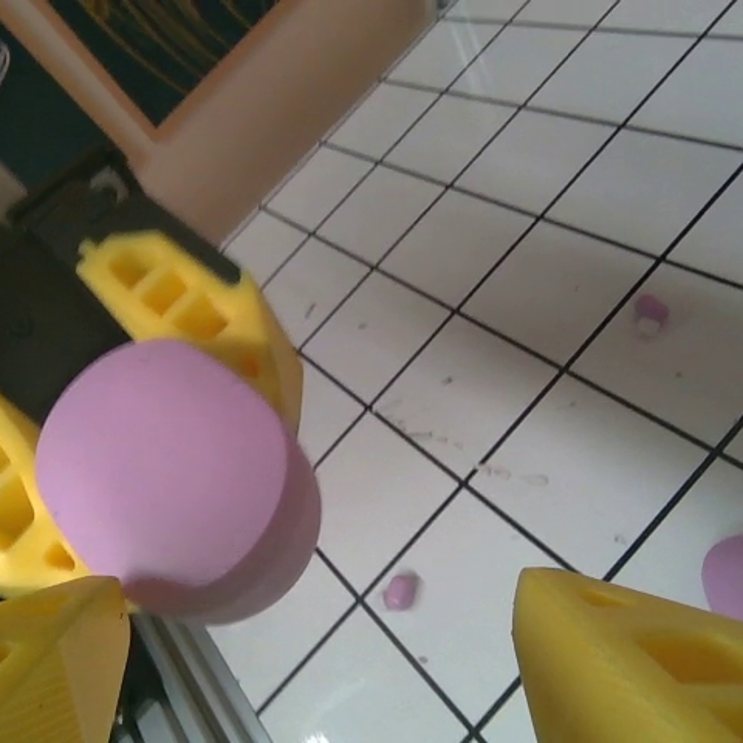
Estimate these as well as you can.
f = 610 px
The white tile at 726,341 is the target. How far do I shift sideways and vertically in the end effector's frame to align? 9.6 in to the right, 2.7 in down
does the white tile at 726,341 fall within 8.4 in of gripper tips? No
